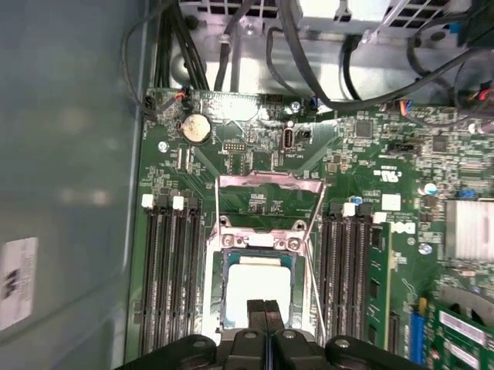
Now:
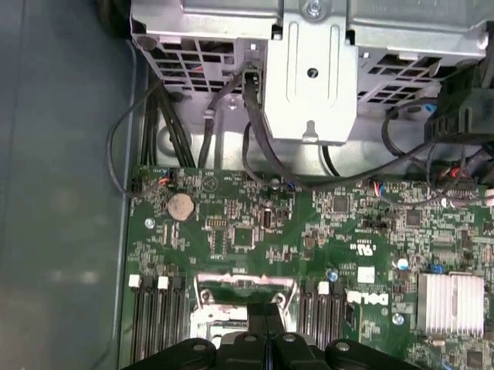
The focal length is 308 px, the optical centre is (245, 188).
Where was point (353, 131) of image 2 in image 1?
[375, 58]
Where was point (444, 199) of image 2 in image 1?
[472, 124]
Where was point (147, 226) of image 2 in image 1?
[161, 149]
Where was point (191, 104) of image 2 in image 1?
[206, 32]
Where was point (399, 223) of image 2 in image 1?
[425, 149]
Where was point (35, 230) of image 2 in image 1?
[50, 80]
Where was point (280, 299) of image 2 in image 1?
[301, 226]
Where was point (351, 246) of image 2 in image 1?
[375, 172]
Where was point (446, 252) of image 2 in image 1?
[475, 179]
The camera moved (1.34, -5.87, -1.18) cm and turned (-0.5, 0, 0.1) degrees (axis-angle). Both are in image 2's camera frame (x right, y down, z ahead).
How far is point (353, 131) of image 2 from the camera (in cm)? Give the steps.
Same point in image 1: (375, 58)
Lens distortion: small
Corrected for the turn = (375, 58) rotated by (0.5, 0, -0.1) degrees = (375, 55)
Shift in y = 55 − 131 = -76 px
Pixels from centre = 55 − 188 = -133 px
Depth = (focal length × move down − pixels from centre × move ahead) ÷ shift = (308 × (-5.87) − (-133) × (-1.18)) ÷ (-76) = (-1807.96 − 156.94) ÷ (-76) = -1964.9 ÷ (-76) = 25.9 cm
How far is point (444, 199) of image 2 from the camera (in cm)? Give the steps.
Same point in image 1: (472, 124)
Lens distortion: small
Corrected for the turn = (472, 124) rotated by (0.5, 0, -0.1) degrees = (472, 121)
Shift in y = 121 − 199 = -78 px
Pixels from centre = 121 − 188 = -67 px
Depth = (focal length × move down − pixels from centre × move ahead) ÷ shift = (308 × (-5.87) − (-67) × (-1.18)) ÷ (-78) = (-1807.96 − 79.06) ÷ (-78) = -1887.02 ÷ (-78) = 24.2 cm
